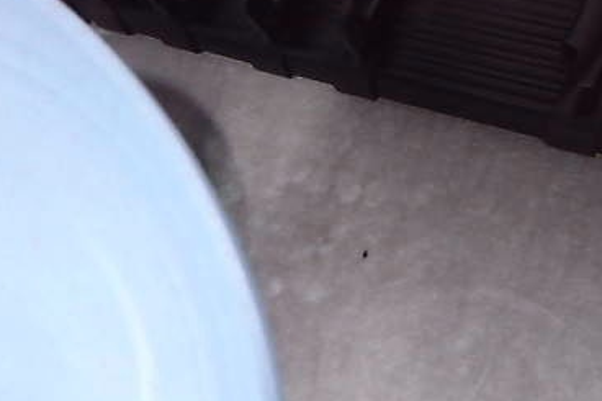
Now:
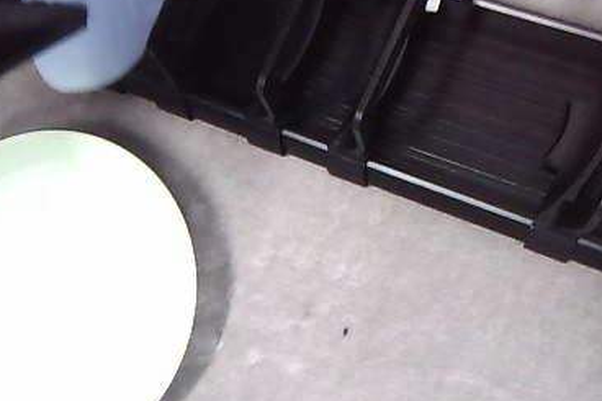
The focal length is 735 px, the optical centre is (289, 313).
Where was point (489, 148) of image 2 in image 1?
[503, 40]
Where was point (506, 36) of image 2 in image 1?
out of view
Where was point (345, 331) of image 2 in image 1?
[365, 253]
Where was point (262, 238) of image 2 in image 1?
[276, 166]
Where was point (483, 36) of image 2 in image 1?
out of view
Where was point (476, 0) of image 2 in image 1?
out of view
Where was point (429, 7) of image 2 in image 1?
out of view
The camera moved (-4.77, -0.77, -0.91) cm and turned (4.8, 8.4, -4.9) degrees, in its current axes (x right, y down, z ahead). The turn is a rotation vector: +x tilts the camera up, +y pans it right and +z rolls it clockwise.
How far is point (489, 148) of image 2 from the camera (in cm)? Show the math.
Same point in image 1: (503, 40)
Lens distortion: small
Corrected for the turn = (503, 40) rotated by (-4.8, -8.4, 4.9) degrees = (405, 129)
Shift in x = 405 - 489 = -84 px
Pixels from centre = 405 - 289 = 116 px
Depth = (focal length * move right - pixels from centre * move ahead) / shift = (735 * (-4.77) - 116 * (-0.91)) / (-84) = (-3505.95 - (-105.56)) / (-84) = -3400.39 / (-84) = 40.5 cm
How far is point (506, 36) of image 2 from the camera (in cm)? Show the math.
Same point in image 1: out of view, so can't triangulate
Estimated depth: about 40.1 cm
